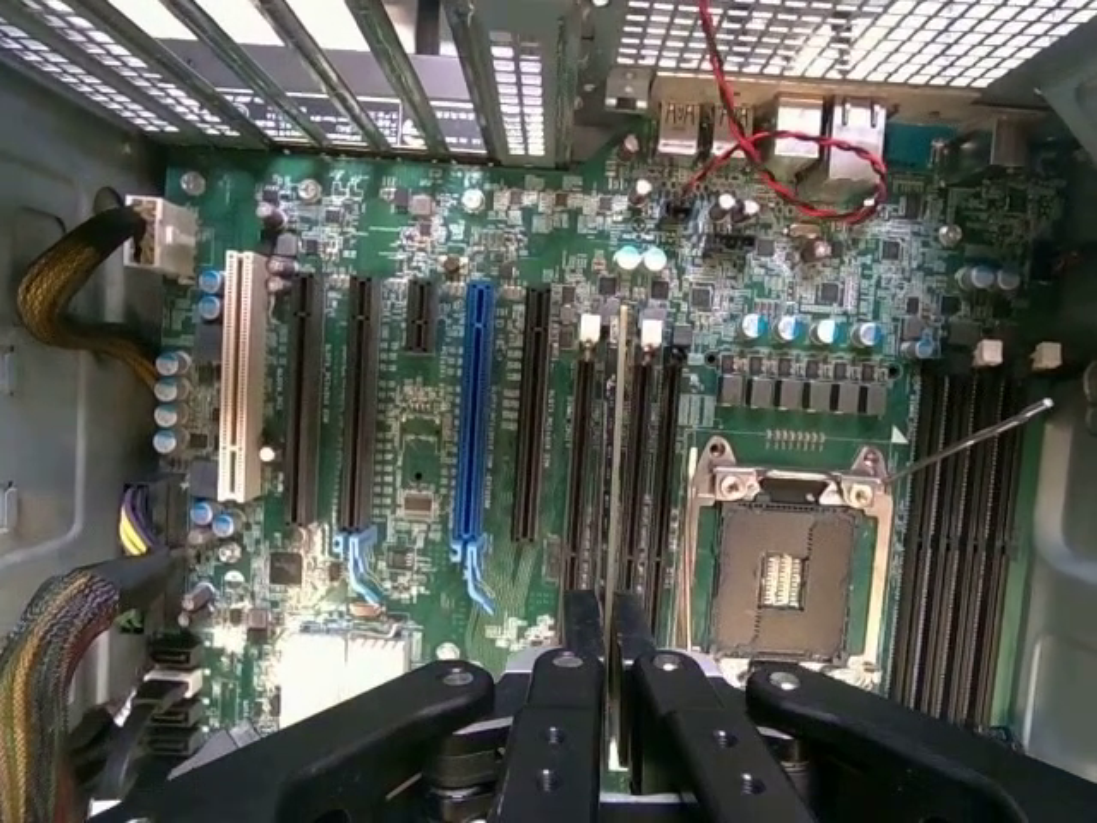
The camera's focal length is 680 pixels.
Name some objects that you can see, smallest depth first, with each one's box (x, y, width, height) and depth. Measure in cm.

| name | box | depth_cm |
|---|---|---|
| multicolored cable bundle | [0, 569, 122, 254] | 16.4 |
| multicolored cable bundle | [17, 207, 139, 180] | 17.2 |
| multicolored cable bundle | [118, 485, 45, 71] | 20.6 |
| white expansion slot | [218, 250, 49, 252] | 22.3 |
| black memory slot | [338, 279, 44, 253] | 22.9 |
| black expansion slot | [283, 273, 41, 252] | 23.0 |
| black expansion slot | [405, 279, 32, 76] | 23.0 |
| blue expansion slot | [333, 526, 48, 79] | 23.1 |
| black expansion slot | [511, 286, 41, 256] | 23.1 |
| blue expansion slot | [451, 281, 44, 333] | 23.4 |
| black memory slot | [560, 351, 35, 239] | 23.8 |
| black memory slot | [644, 348, 40, 288] | 24.0 |
| black memory slot | [620, 353, 35, 239] | 24.1 |
| green motherboard | [163, 129, 898, 601] | 24.1 |
| black memory slot | [972, 384, 51, 340] | 24.2 |
| black expansion slot | [891, 365, 132, 360] | 24.5 |

